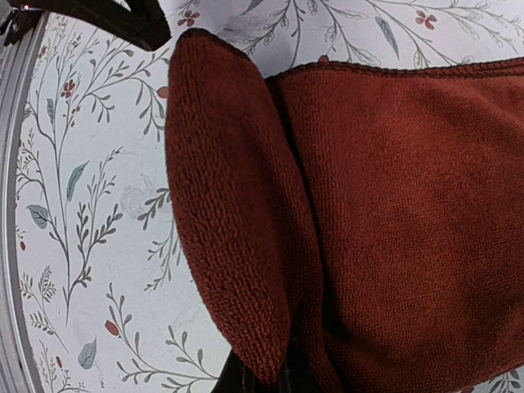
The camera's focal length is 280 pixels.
Lining the jaws up with the towel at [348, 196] requires a translation of 3 cm right and 4 cm up.
Projected onto the approach axis, the distance from the fingertips to the towel comes to 3 cm.
